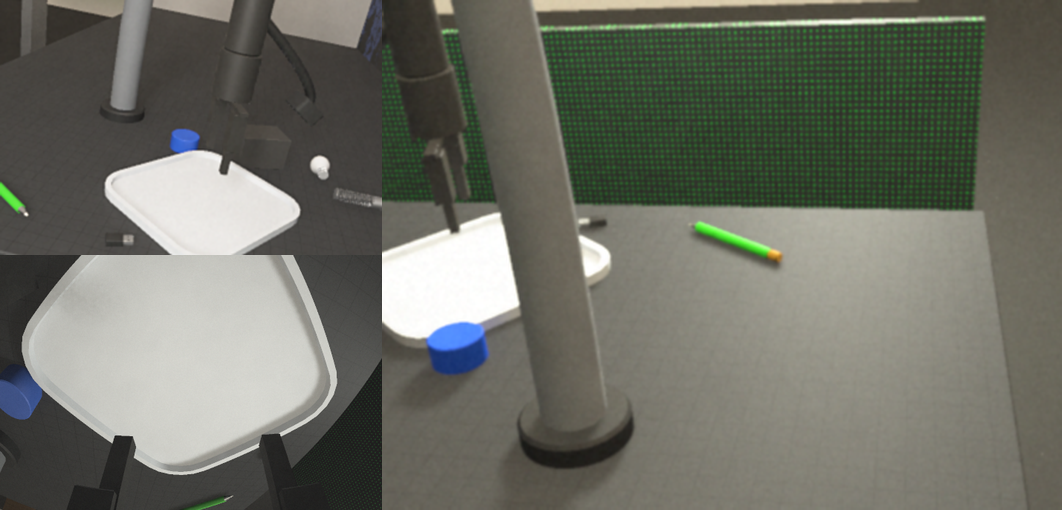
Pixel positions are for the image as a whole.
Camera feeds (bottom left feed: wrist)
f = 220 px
<question>How much do the fingers need to go left or right to get in line with the pen?</question>
<answer>right: 24 mm</answer>
<question>How much do the fingers need to go left or right to get in line with the cylinder?</question>
<answer>left: 158 mm</answer>
<question>What forward distance along the gripper's axis separates the fingertips from the pen?</question>
<answer>74 mm</answer>
